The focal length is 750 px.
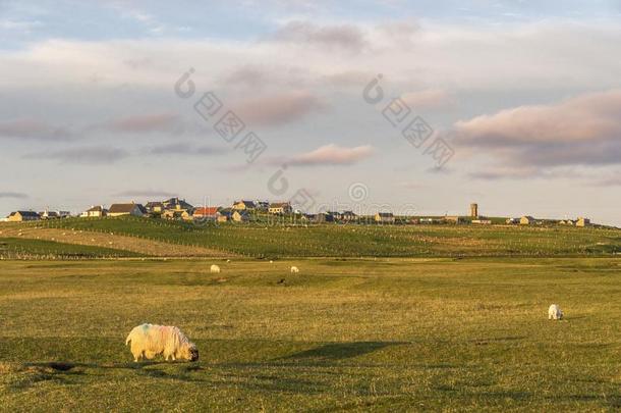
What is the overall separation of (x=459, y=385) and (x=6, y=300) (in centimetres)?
4532

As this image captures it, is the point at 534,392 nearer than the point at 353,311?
Yes

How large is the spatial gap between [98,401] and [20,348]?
14.8 metres

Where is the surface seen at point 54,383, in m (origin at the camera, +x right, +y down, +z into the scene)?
(-7.50, 5.19, 21.91)

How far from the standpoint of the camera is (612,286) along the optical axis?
6506 cm

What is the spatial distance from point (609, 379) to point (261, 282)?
50401 millimetres

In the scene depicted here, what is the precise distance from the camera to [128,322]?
42.9m

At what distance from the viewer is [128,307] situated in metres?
51.6

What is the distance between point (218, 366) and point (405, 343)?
10.3 meters

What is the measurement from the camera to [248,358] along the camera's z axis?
102ft

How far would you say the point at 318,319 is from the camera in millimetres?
43844

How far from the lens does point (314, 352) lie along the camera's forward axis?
31.4 metres

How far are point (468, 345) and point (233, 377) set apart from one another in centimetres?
1301

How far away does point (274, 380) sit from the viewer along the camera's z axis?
22.3 m

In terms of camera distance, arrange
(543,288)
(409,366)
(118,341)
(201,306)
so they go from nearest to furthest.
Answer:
(409,366) < (118,341) < (201,306) < (543,288)

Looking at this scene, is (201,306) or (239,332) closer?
(239,332)

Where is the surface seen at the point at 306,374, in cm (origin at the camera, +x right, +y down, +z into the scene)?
(-11, 528, 2353)

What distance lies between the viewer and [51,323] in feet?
138

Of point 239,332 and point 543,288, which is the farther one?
point 543,288

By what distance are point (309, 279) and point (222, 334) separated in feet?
112

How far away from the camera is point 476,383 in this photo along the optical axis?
72.3 ft

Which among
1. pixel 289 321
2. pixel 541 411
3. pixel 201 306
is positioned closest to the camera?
pixel 541 411

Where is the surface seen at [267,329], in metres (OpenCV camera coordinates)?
(-2.27, 6.45, 39.19)
